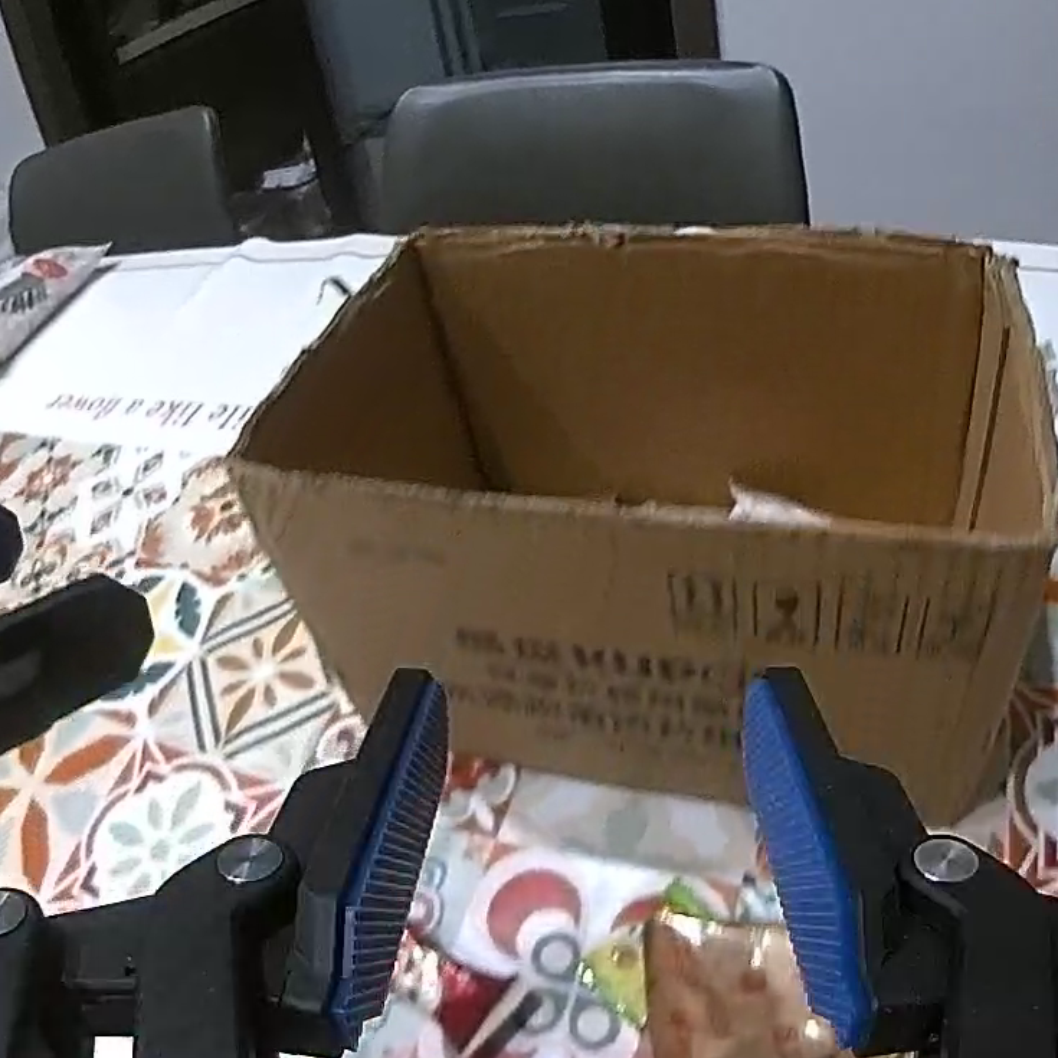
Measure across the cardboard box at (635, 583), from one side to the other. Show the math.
Physical size ≈ 20.1 cm
Opposite edges: (617, 783), (668, 232)
Apparent size = √((668 - 617)² + (783 - 232)²) = 553 px
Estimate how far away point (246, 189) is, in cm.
238.3
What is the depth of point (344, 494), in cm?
23.5
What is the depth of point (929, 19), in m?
1.145
